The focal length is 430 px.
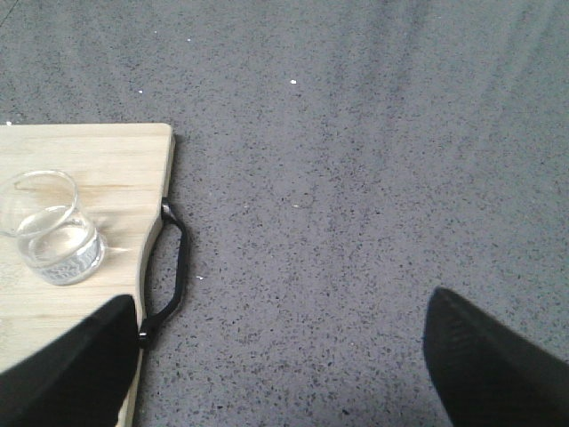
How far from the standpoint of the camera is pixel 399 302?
0.299 m

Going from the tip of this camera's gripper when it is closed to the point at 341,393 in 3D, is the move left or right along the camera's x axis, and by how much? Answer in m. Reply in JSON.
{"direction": "right", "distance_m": 0.032}

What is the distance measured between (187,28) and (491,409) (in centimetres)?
51.3

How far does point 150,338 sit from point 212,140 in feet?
0.612

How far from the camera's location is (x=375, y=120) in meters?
0.416

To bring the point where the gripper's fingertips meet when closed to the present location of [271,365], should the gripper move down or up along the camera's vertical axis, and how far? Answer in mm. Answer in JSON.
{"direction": "down", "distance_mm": 68}

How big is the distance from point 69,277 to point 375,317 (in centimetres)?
19.9

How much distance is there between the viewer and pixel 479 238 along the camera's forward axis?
333 mm

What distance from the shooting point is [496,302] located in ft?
0.987

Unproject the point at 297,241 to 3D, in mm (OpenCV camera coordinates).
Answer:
(7, 28, 327)

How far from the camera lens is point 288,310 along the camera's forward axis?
293mm

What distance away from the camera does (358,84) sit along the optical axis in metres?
0.451

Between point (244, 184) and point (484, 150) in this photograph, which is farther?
point (484, 150)

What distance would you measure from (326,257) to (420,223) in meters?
0.081

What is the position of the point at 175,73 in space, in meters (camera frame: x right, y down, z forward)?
(-0.116, -0.135, 0.454)

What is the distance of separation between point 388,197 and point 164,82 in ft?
0.837

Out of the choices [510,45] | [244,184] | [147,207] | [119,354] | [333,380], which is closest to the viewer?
[119,354]

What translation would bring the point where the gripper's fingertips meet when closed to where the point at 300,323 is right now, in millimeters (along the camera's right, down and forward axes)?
(8, 47, 171)

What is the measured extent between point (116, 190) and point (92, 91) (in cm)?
15.6

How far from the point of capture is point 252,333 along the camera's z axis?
11.15 inches

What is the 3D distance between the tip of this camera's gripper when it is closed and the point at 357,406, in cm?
17.0

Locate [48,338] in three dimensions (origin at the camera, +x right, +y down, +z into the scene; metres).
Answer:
(-0.142, 0.080, 0.260)

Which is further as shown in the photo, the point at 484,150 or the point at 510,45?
the point at 510,45

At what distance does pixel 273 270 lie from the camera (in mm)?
312

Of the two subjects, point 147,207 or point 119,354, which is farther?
point 147,207

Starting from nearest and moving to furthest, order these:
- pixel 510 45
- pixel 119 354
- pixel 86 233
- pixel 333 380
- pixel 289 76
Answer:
pixel 119 354, pixel 333 380, pixel 86 233, pixel 289 76, pixel 510 45

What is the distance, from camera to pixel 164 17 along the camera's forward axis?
521mm
